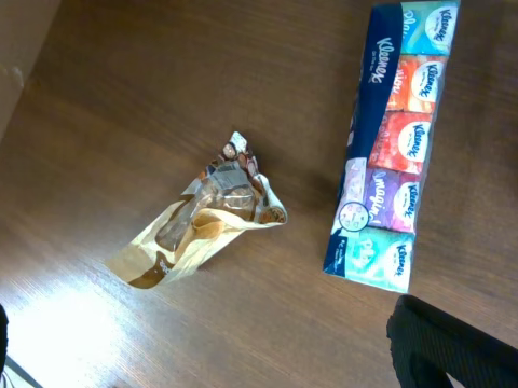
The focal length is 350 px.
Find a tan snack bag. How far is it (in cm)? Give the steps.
Position in the image: (229, 204)
Endpoints: (153, 286), (261, 176)
Apparent size = √((261 − 153)² + (286 − 176)²) = 154 px
Actual size ≈ 16.9 cm
Depth = focal length × actual size ÷ apparent size = 350 × 16.9 ÷ 154 = 38.4 cm
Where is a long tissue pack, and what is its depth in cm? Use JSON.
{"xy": [411, 28], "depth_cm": 31.8}
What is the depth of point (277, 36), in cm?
42.2
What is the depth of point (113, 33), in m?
0.506
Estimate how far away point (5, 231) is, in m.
0.541
